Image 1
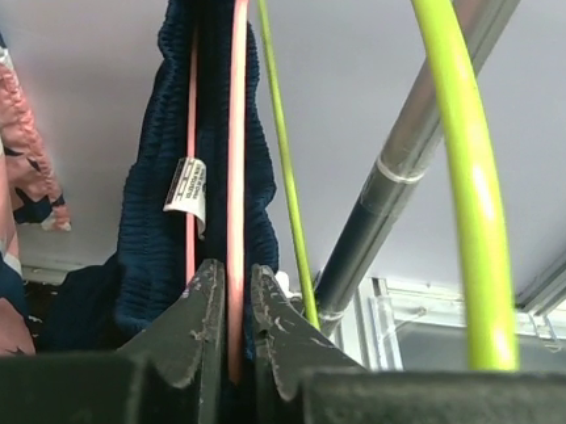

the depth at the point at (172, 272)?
173 millimeters
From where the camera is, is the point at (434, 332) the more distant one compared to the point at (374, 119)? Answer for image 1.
Yes
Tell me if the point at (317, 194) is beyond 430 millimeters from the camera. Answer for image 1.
Yes
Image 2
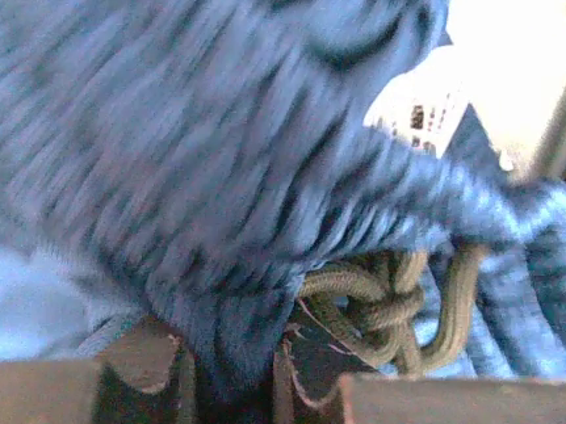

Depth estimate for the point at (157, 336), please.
89 millimeters
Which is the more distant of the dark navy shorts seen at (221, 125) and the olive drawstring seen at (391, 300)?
The olive drawstring
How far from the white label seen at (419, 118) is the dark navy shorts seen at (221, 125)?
38 millimeters
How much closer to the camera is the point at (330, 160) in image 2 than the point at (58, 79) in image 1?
353 millimeters
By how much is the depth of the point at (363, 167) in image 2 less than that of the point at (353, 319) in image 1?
537 millimeters
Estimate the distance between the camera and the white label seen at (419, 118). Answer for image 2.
100 millimeters
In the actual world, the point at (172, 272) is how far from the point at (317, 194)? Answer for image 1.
404 millimeters
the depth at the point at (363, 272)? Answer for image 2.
115 millimeters
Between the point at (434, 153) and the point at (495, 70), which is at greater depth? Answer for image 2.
The point at (495, 70)
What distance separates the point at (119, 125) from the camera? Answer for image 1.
488 millimeters
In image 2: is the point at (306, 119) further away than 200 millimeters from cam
No
